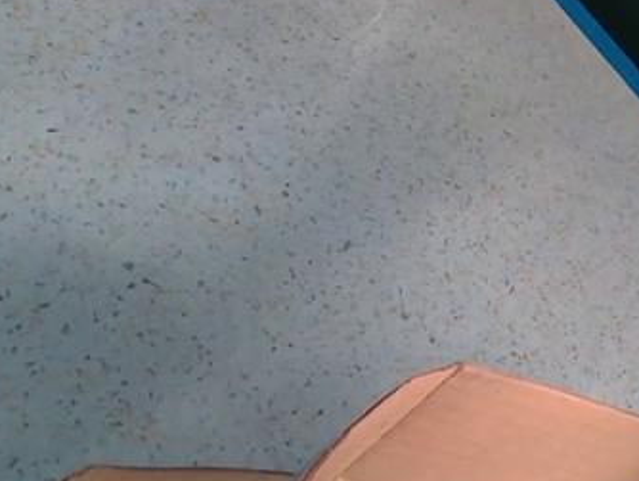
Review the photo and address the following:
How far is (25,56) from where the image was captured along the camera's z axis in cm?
34.0

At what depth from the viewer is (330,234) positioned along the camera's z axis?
363 millimetres

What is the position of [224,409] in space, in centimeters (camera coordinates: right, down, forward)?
(-3.6, 6.4, 28.4)

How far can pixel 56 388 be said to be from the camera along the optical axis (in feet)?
0.85

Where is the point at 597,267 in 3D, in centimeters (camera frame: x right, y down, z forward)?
(17.5, 1.7, 45.5)

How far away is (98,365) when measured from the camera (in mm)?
272

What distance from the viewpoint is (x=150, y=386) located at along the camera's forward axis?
276 mm

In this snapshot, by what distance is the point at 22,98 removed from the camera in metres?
0.33

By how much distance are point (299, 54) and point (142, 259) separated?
18.1 centimetres

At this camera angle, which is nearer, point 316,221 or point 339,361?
point 339,361

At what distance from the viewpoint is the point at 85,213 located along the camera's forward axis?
0.31 m

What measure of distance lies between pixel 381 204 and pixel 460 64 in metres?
0.17

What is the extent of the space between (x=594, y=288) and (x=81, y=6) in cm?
32.1

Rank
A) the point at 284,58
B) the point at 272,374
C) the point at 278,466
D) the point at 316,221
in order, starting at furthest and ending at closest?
the point at 284,58 > the point at 316,221 > the point at 272,374 > the point at 278,466

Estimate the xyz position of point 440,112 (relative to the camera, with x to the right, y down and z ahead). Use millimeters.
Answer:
(77, -80, 470)

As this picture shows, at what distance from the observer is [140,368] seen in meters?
0.28

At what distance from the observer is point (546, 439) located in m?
0.13

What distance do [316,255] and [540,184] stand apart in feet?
0.64

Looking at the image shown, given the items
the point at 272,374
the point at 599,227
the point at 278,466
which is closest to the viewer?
the point at 278,466

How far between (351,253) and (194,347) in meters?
0.10

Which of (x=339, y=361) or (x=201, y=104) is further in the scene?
(x=201, y=104)

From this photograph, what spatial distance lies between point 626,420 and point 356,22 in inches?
15.56

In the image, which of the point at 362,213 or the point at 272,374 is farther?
the point at 362,213
